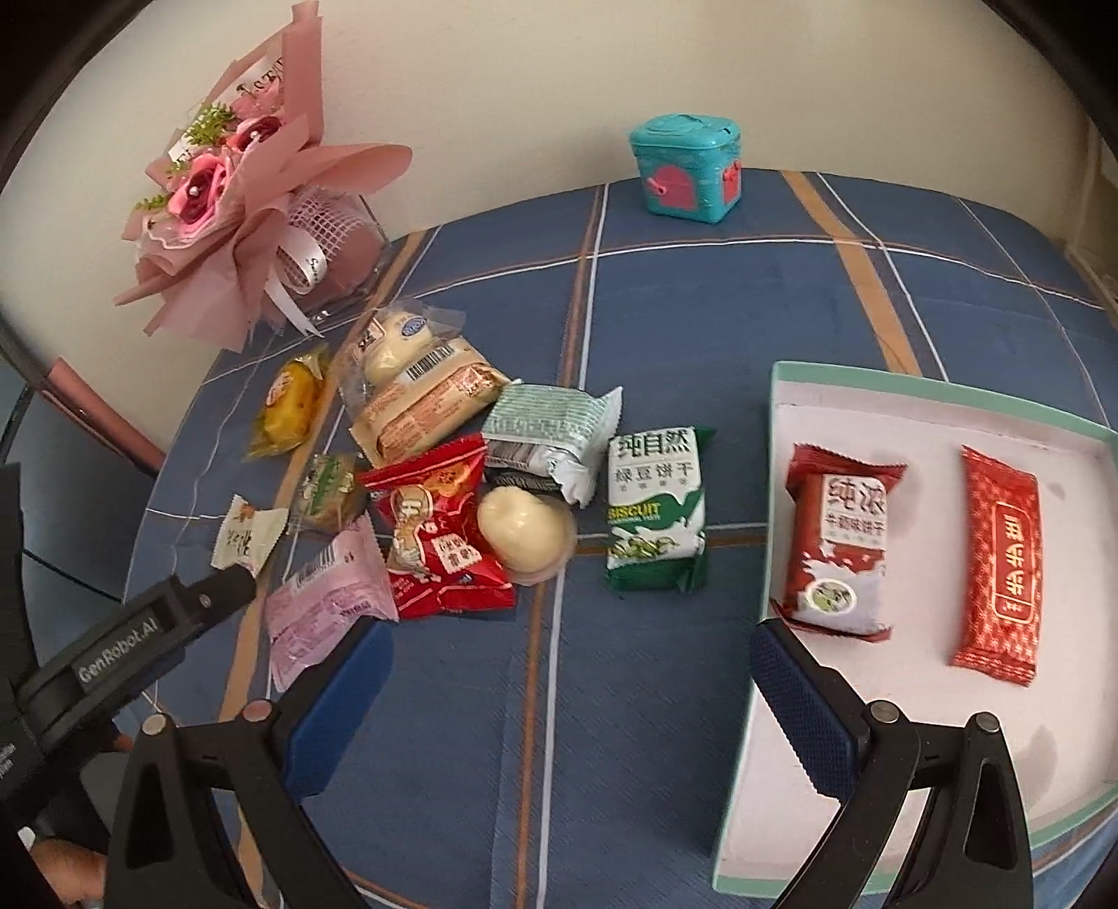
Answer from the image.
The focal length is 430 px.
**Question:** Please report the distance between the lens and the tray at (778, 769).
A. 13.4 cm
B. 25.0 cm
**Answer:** A.

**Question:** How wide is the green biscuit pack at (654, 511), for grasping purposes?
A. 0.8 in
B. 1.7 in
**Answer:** B.

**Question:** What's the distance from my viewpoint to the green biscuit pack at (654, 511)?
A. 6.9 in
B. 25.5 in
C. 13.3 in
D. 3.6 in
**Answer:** A.

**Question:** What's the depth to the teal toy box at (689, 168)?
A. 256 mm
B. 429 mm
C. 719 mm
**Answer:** A.

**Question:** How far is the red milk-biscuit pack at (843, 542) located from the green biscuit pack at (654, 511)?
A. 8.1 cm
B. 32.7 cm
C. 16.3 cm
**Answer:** A.

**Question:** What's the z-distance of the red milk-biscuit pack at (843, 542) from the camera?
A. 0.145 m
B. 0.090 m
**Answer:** A.

